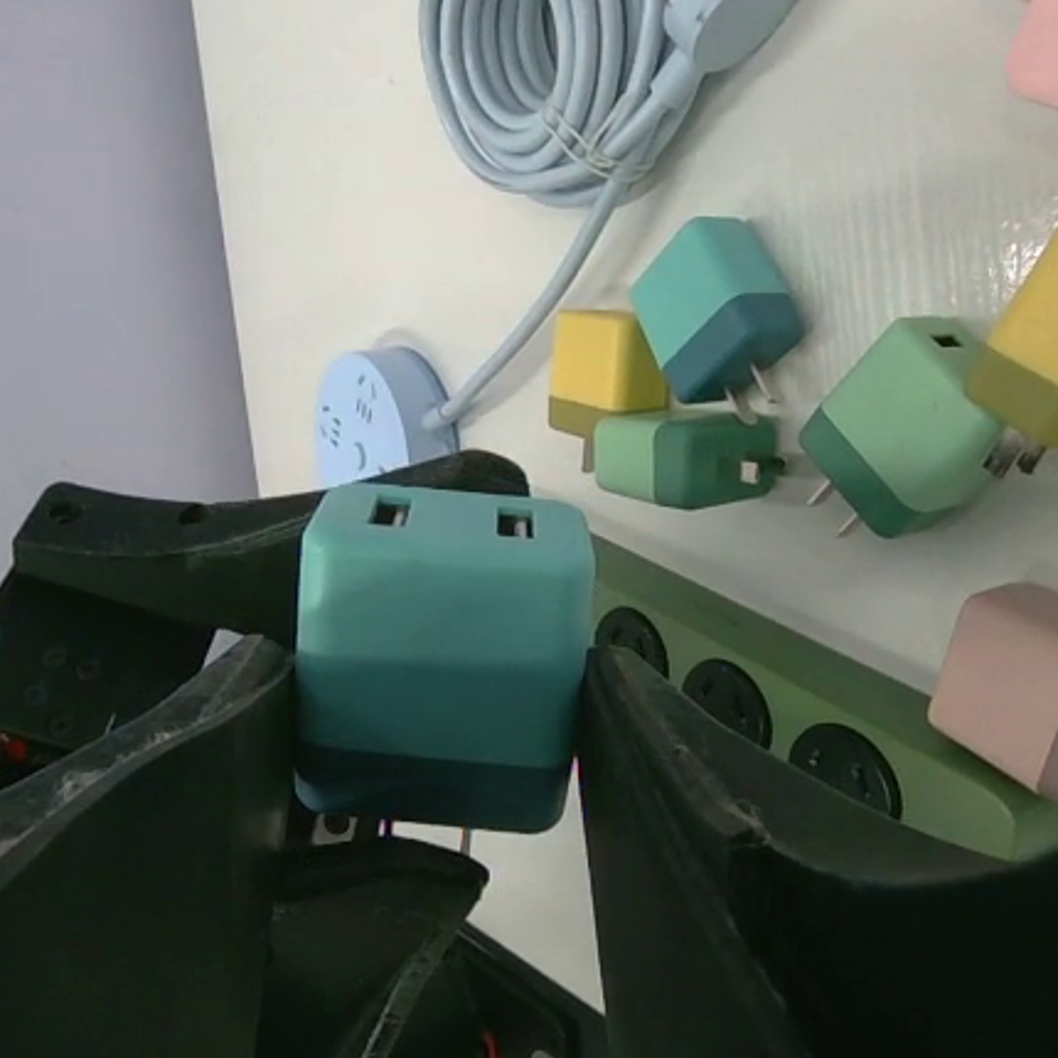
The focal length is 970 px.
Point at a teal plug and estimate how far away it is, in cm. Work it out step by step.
Pixel: (682, 461)
Endpoints: (596, 461), (783, 461)
Size in pixels = 783 − 596 = 187 px
Actual size ≈ 5.9 cm
Depth = focal length × actual size / size in pixels = 970 × 5.9 / 187 = 30.6 cm
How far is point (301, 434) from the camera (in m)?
0.637
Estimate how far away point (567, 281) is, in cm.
35.3
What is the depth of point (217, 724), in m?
0.101
